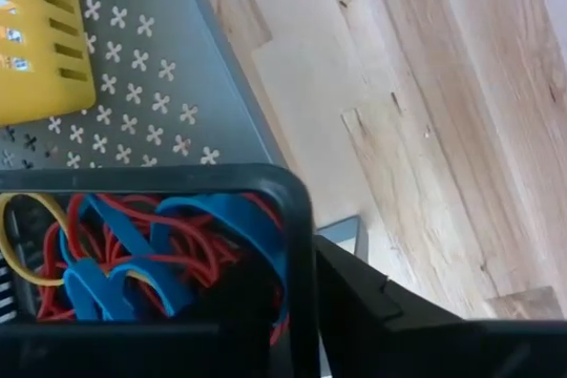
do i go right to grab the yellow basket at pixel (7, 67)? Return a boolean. False
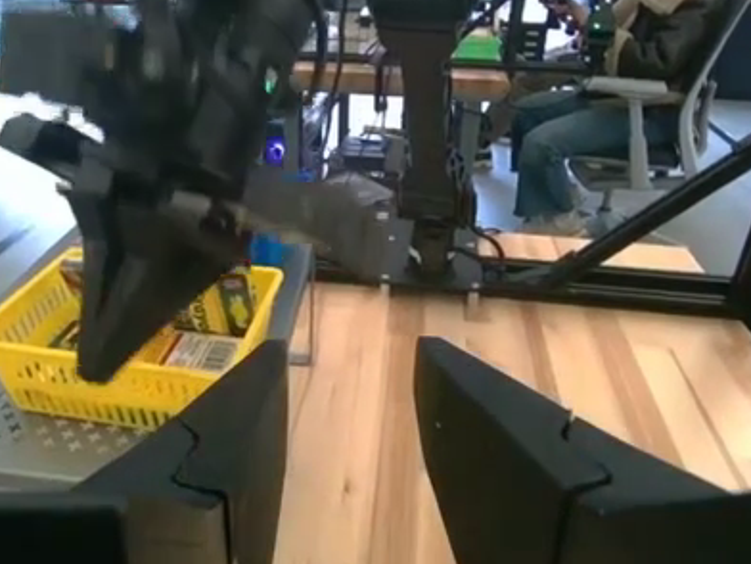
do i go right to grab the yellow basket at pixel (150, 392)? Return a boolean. False
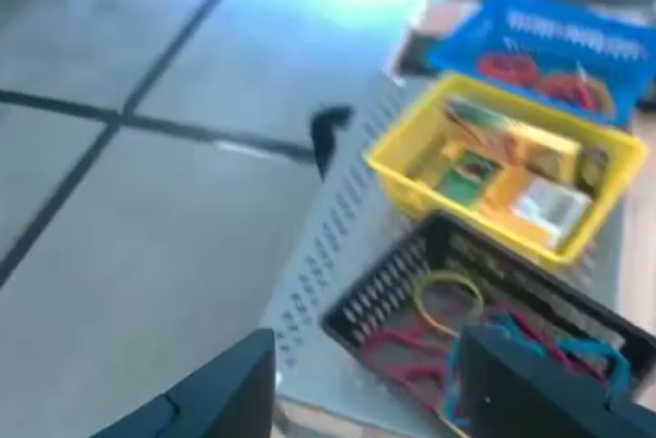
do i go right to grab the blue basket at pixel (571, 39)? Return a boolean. True
